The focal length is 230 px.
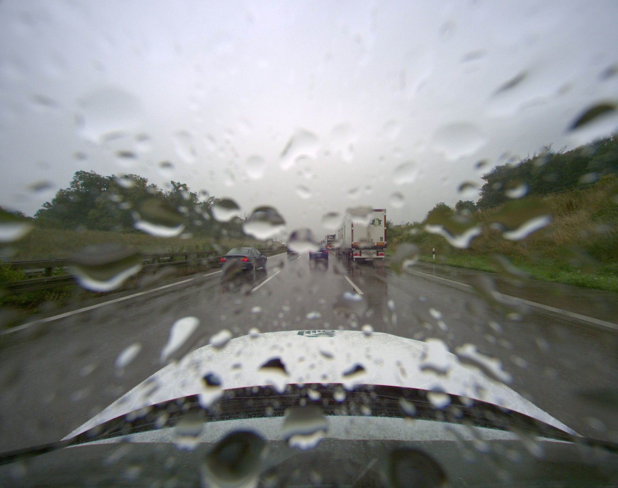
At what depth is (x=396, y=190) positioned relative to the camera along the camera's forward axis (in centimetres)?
1655

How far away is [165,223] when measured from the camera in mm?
76395

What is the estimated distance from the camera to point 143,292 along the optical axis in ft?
25.4

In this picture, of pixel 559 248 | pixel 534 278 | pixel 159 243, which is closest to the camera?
pixel 534 278

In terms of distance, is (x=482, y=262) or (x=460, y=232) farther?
(x=460, y=232)

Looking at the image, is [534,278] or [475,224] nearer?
[534,278]

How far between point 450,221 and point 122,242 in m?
53.6

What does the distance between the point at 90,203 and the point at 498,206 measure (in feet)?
332

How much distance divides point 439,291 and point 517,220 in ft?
54.1

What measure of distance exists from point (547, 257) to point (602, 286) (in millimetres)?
6338

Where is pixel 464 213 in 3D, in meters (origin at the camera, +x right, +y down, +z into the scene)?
(18.63, -3.59, 28.56)

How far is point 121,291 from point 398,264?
15355mm

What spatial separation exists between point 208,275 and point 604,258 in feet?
58.8

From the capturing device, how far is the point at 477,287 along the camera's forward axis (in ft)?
25.3

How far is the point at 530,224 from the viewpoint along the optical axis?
15.8 m

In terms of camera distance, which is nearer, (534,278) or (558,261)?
(534,278)

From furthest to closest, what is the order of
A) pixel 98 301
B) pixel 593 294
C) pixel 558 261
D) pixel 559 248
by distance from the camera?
1. pixel 559 248
2. pixel 558 261
3. pixel 593 294
4. pixel 98 301

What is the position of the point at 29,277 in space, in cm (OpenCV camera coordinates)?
(-716, 86, 584)

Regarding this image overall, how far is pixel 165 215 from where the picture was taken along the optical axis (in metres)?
76.3

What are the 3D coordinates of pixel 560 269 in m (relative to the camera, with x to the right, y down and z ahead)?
(11.70, 1.26, 10.95)

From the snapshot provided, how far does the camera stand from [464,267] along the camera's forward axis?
1391 cm

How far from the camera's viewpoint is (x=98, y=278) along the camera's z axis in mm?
7467

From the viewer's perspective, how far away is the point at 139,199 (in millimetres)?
63990
